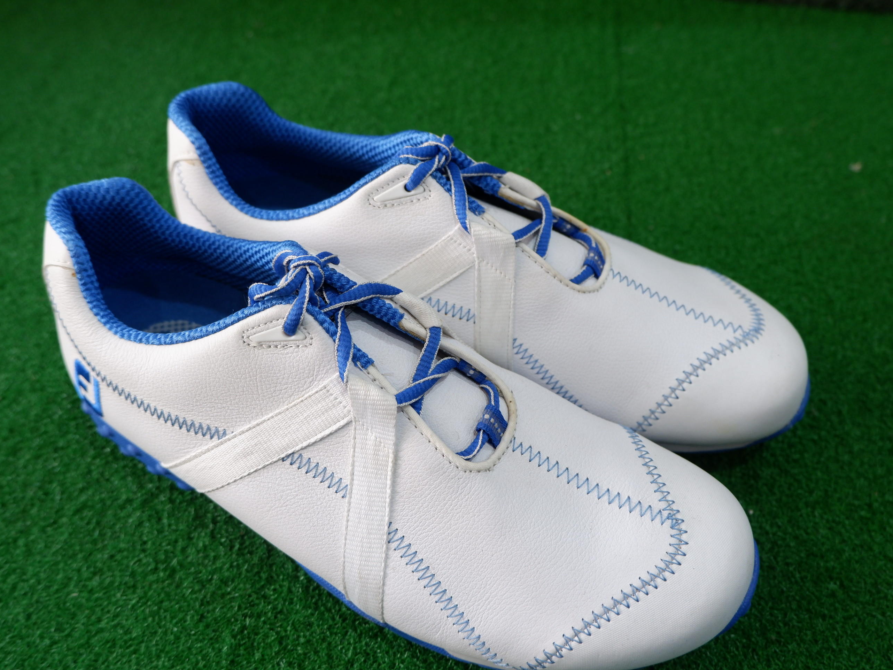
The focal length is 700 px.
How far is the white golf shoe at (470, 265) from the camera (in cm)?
30.5
